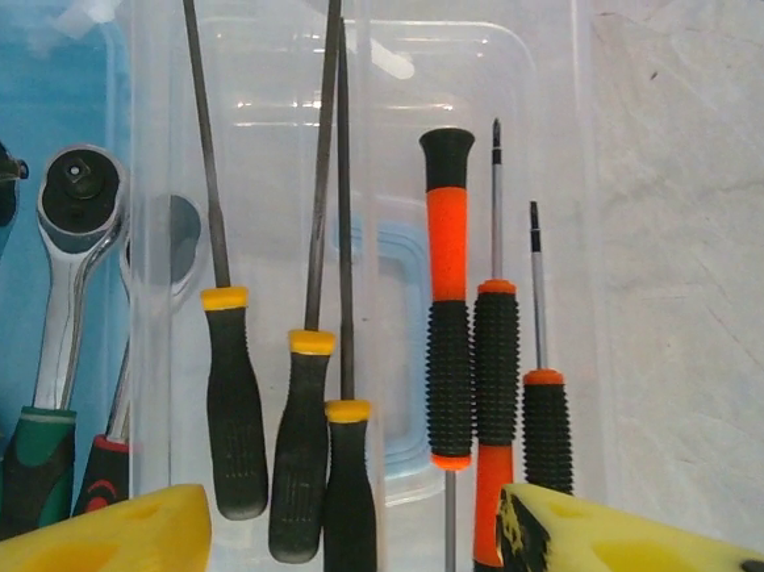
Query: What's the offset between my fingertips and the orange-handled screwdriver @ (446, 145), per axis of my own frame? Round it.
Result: 3 cm to the right, 5 cm up, 9 cm forward.
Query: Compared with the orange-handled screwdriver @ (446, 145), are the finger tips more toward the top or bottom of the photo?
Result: Bottom.
